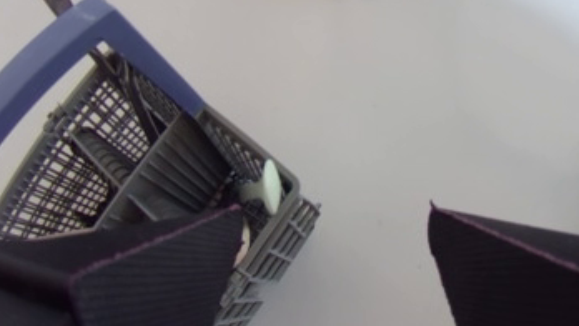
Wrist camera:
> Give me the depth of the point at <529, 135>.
around 0.286 metres
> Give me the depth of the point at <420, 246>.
around 0.271 metres
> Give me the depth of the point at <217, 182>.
around 0.272 metres
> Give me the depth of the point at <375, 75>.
around 0.318 metres
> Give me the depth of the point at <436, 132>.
around 0.297 metres
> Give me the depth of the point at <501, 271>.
around 0.064 metres
